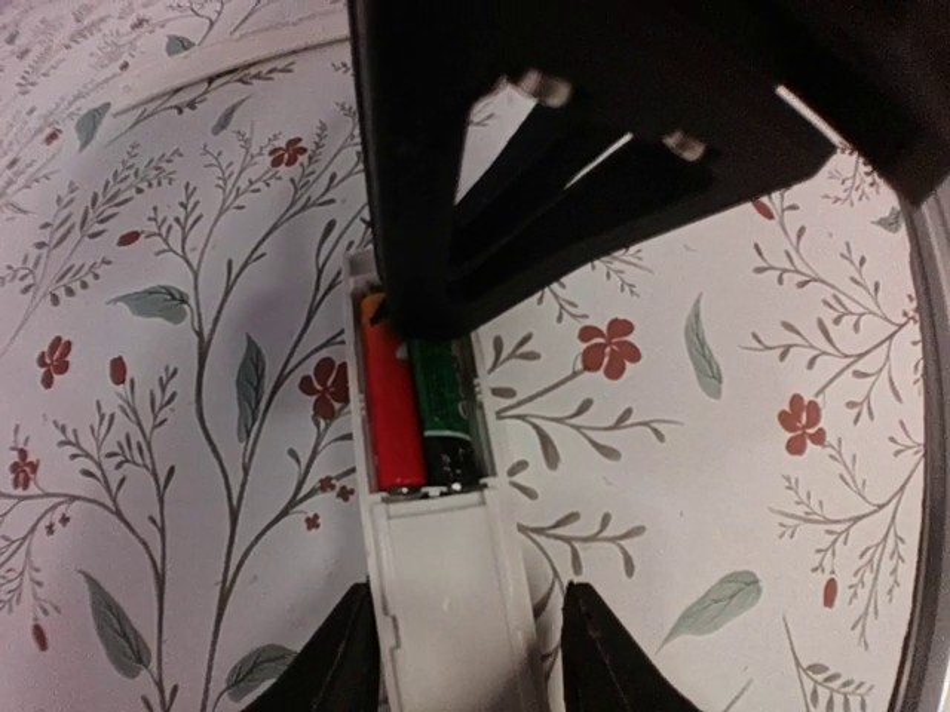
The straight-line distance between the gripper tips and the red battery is 1.8 inches.
